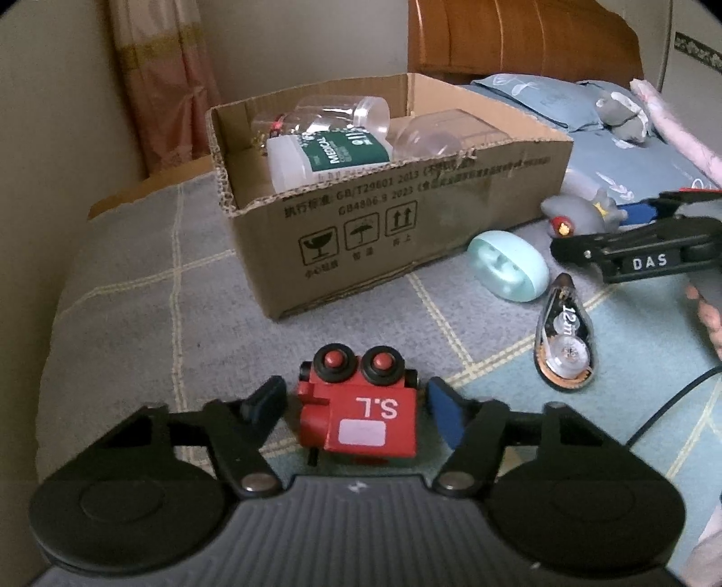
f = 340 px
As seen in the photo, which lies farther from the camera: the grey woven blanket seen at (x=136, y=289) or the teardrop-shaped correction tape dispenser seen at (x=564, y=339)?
The grey woven blanket.
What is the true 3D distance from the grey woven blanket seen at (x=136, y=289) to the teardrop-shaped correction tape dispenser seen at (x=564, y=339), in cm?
Roughly 28.7 centimeters.
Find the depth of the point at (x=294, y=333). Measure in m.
Roughly 0.187 meters.
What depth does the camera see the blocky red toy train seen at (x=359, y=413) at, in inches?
Roughly 4.9 inches.
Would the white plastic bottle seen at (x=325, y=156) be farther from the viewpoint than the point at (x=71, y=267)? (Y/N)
N.
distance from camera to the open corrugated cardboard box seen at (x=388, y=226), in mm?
Roughly 179 millimeters.
